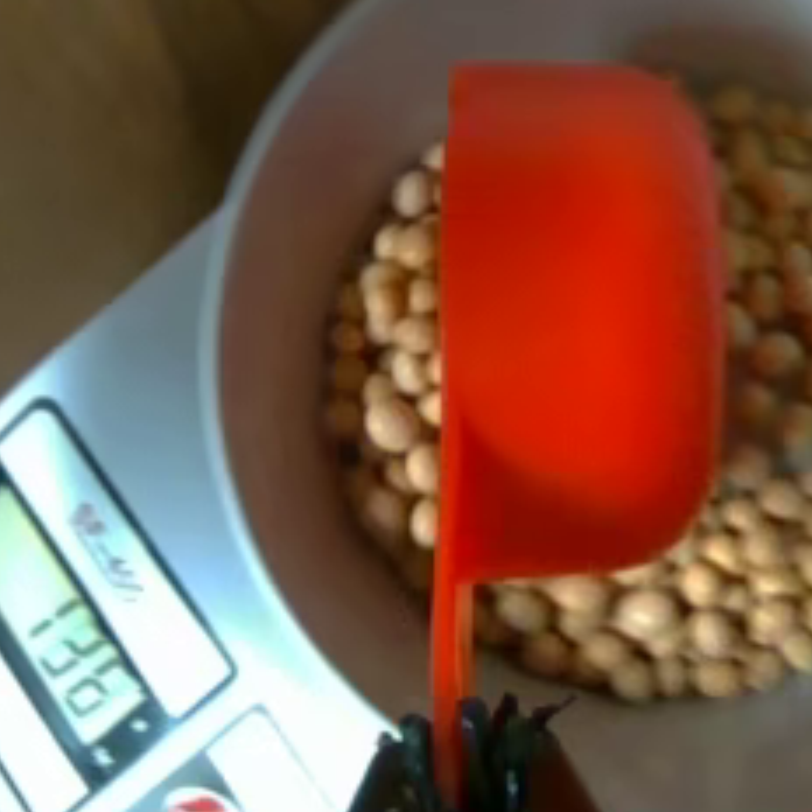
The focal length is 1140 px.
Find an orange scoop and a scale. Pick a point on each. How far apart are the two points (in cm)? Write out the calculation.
Orange scoop: pixel (575, 173), depth ≈ 12.1 cm
Scale: pixel (162, 733), depth ≈ 21.3 cm
Offset across the image ≈ 10.8 cm
Depth offset = 21.3 - 12.1 = 9.2 cm
Distance = sqrt(offset across the image^2 + depth offset^2) = sqrt(10.8^2 + 9.2^2) = 14.2 cm
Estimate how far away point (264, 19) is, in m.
0.243
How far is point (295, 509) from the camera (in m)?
0.155
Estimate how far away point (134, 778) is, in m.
0.214
